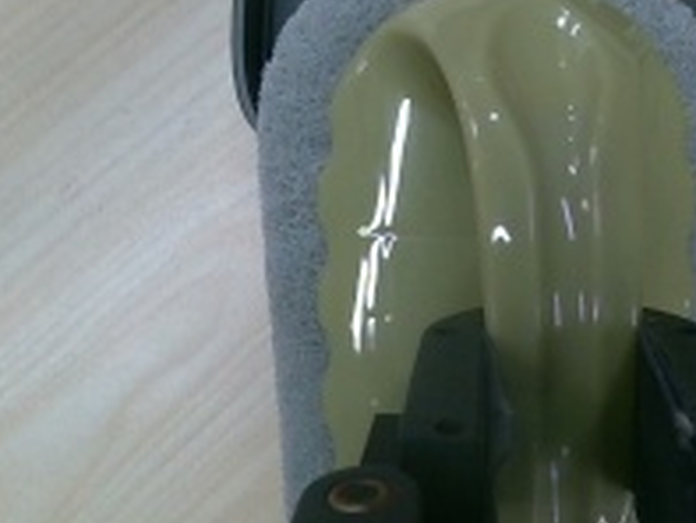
**Question:** point (439, 192) further than 5 centimeters from cam
[a] Yes [b] No
**Answer:** [a] Yes

**Question:** Are the camera and point (390, 401) separated by more than 22 centimeters?
[a] Yes [b] No
**Answer:** [b] No

**Question:** how far is point (390, 401) from point (404, 305) in real life
**Answer:** 1.4 centimeters.

**Question:** Report the depth value at point (503, 471).
[a] 19.5 centimeters [b] 4.5 centimeters [c] 9.4 centimeters [d] 40.6 centimeters
**Answer:** [c] 9.4 centimeters

**Question:** What's the z-distance of point (563, 196) from the camera?
[a] 6.2 centimeters [b] 20.1 centimeters [c] 9.1 centimeters [d] 13.6 centimeters
**Answer:** [c] 9.1 centimeters

**Question:** Tell me how far into the scene point (58, 160) sits, measured from the camera.
[a] 14.0 centimeters [b] 24.6 centimeters [c] 4.5 centimeters [d] 7.9 centimeters
**Answer:** [b] 24.6 centimeters

**Question:** So how far away from us is point (418, 203) in this picture?
[a] 5.9 centimeters [b] 3.4 centimeters [c] 17.4 centimeters [d] 10.1 centimeters
**Answer:** [d] 10.1 centimeters

**Question:** Length of the straight line joining point (418, 203) and point (439, 192)?
**Answer:** 0.3 centimeters.

